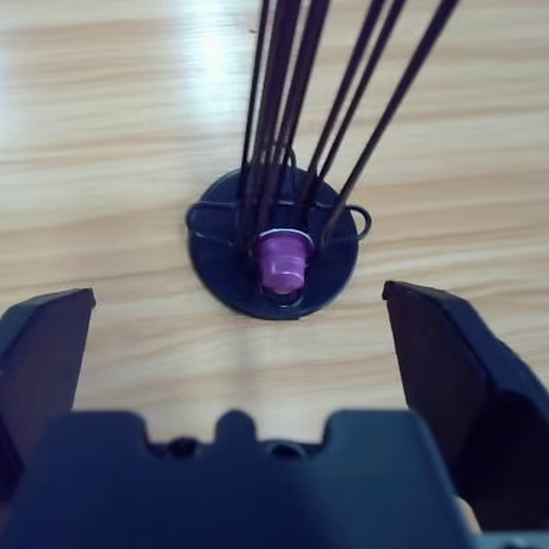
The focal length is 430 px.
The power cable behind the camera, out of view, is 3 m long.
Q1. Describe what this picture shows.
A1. A dark gripper is above a light wooden surface, facing a small purple capsule on a round black base with several thin dark rods rising from it.

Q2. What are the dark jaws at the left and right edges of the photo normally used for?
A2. Gripping and picking up objects

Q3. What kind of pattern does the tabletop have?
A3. It has a light wood grain with streaks running across it.

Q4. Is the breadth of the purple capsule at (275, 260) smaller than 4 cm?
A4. Yep

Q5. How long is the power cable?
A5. The power cable is 3 m long.

